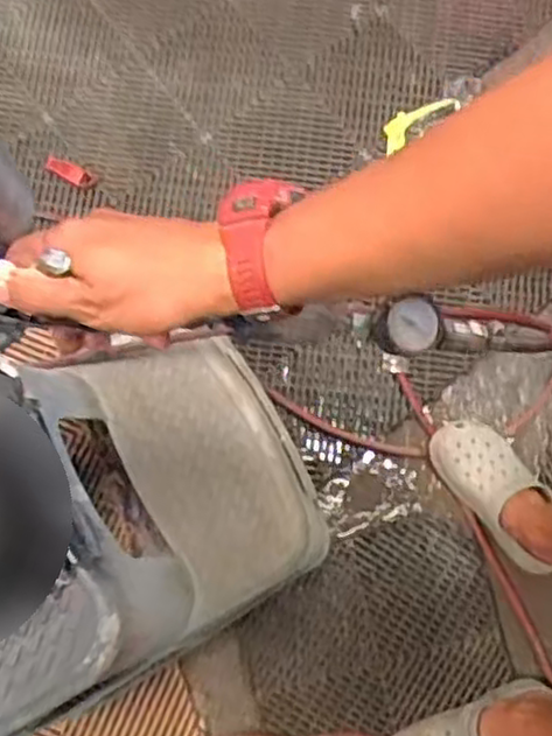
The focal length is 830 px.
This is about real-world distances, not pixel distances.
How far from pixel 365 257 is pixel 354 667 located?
102.9 cm

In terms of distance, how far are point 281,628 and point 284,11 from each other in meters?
1.081

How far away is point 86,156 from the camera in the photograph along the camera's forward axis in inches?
57.06

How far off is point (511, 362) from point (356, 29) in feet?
2.135

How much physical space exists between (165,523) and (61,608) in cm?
33.1

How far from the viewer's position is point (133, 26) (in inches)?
58.94

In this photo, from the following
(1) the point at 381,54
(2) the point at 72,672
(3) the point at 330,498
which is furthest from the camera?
(1) the point at 381,54

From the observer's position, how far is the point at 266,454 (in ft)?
3.471

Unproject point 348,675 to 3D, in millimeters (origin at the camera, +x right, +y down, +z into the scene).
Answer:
(114, 485, 1283)

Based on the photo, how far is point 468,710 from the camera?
121.3 centimetres

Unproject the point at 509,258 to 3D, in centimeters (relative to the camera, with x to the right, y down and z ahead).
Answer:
(10.9, -5.1, 38.3)

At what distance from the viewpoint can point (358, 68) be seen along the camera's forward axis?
58.08 inches

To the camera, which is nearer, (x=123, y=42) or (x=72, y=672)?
(x=72, y=672)

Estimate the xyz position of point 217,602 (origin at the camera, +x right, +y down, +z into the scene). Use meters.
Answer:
(-0.074, 0.298, 1.042)

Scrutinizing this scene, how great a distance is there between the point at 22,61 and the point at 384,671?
1.201 meters

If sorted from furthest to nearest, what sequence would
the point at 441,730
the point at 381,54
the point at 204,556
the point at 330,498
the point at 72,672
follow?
the point at 381,54 → the point at 330,498 → the point at 441,730 → the point at 204,556 → the point at 72,672

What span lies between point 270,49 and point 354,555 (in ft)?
2.943

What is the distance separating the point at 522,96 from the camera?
1.137ft

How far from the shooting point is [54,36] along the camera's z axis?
1.483 metres

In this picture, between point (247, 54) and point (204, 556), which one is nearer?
point (204, 556)

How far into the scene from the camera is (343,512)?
4.342 feet

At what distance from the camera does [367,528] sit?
1.317 m

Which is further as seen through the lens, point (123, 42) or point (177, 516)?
point (123, 42)
